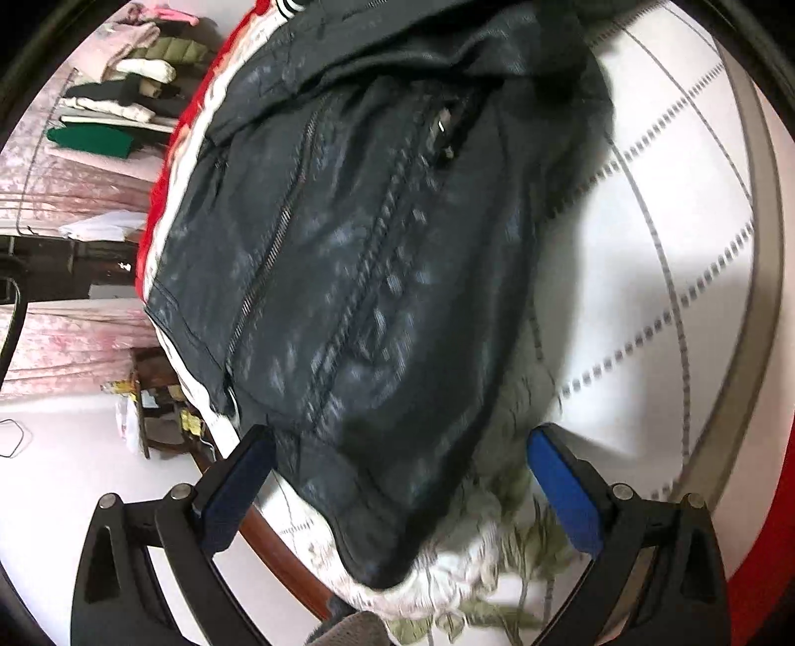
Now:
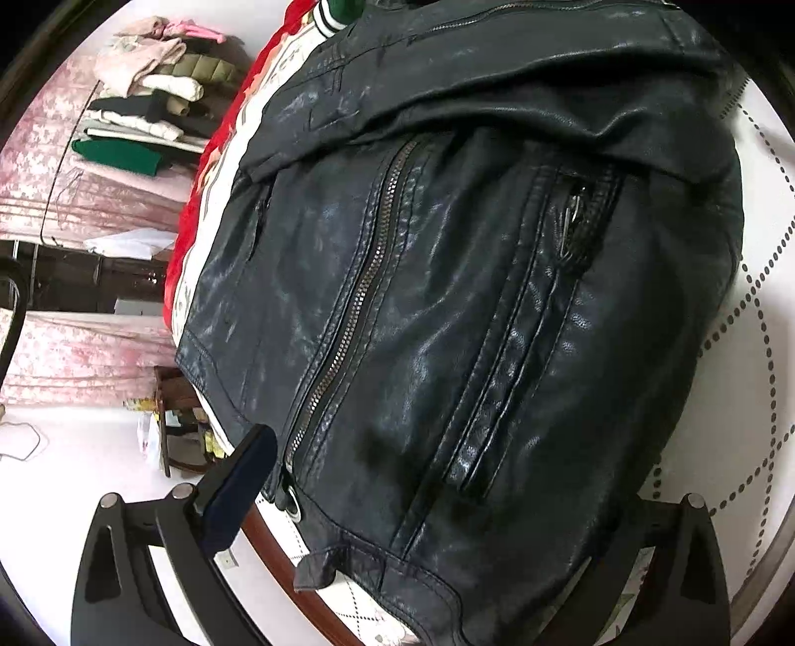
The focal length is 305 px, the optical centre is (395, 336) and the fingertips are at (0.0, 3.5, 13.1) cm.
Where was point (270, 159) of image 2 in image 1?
[229, 123]
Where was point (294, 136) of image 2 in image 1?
[248, 102]
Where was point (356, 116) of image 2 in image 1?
[294, 81]
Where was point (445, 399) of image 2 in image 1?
[345, 282]
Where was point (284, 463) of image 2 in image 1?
[225, 366]
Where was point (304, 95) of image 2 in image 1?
[259, 69]
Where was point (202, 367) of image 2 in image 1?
[167, 311]
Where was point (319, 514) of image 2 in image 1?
[251, 404]
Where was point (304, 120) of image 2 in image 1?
[257, 88]
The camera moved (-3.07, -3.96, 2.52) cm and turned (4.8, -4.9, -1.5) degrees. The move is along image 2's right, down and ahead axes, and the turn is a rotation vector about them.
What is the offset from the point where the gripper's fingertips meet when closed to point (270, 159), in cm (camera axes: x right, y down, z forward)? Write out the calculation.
In image 1: (229, 123)
Lens distortion: too large to triangulate
Depth by eye ~ 21.5 cm
Right of the camera ~ -10.8 cm
Down from the camera ~ -15.3 cm
Offset = (right, down, depth) - fingertips = (-10.8, -15.3, 21.5) - (0.0, 3.5, 13.1) = (-10.8, -18.8, 8.4) cm
Between the fingers? no
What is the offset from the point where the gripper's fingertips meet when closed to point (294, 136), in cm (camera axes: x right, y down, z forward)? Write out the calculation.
In image 1: (248, 102)
Lens distortion: too large to triangulate
Depth by eye ~ 19.1 cm
Right of the camera ~ -7.9 cm
Down from the camera ~ -15.6 cm
Offset = (right, down, depth) - fingertips = (-7.9, -15.6, 19.1) - (0.0, 3.5, 13.1) = (-7.9, -19.1, 6.0) cm
Between the fingers? no
